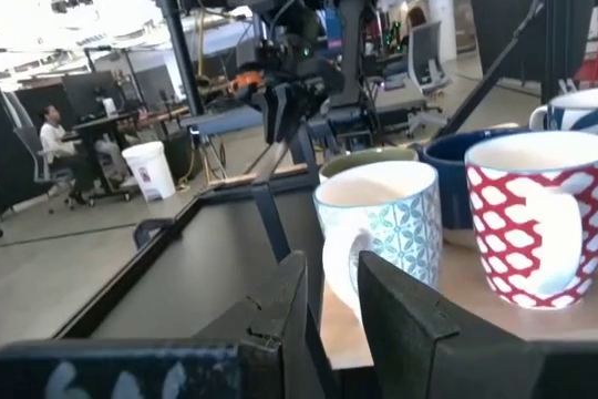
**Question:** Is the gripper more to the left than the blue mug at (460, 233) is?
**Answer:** Yes

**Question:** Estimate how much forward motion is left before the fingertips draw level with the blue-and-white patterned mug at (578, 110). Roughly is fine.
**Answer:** Estimated 21 cm.

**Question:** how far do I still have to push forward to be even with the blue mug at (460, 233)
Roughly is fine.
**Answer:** The blue mug at (460, 233): 20 cm.

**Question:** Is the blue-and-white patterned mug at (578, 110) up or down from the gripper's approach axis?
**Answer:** In the gripper frame, pointing straight at the blue-and-white patterned mug at (578, 110) requires the gripper to move up.

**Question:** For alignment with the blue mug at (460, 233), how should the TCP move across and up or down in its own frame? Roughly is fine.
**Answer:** Aligning the claw with the blue mug at (460, 233) in the gripper frame takes 14 cm right and 8 cm down.

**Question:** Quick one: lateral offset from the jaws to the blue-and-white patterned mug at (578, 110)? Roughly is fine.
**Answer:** For the blue-and-white patterned mug at (578, 110): 22 cm right.

